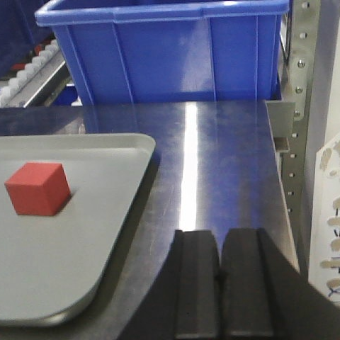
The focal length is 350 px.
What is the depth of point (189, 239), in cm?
10.5
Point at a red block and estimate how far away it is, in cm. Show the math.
Location: (38, 187)
Opposite edges: (37, 162), (37, 214)
Apparent size = 214 - 162 = 52 px
True size ≈ 4.8 cm
Distance = focal length · true size / apparent size = 350 · 4.8 / 52 = 32.3 cm
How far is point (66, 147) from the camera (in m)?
0.430
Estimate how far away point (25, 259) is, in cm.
29.0
